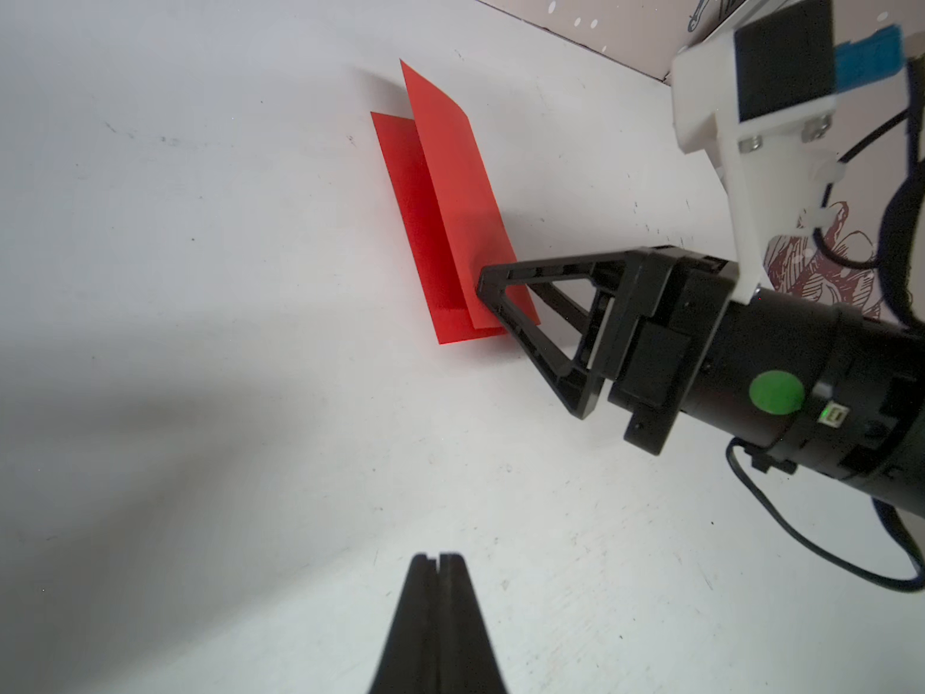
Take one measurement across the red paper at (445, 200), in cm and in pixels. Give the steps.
Actual size ≈ 5.9 cm
Edges: (401, 213), (490, 187)
Size in pixels = √((490 − 401)² + (213 − 187)²) = 93 px
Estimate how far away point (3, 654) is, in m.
0.106
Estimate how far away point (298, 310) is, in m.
0.179
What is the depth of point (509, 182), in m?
0.296
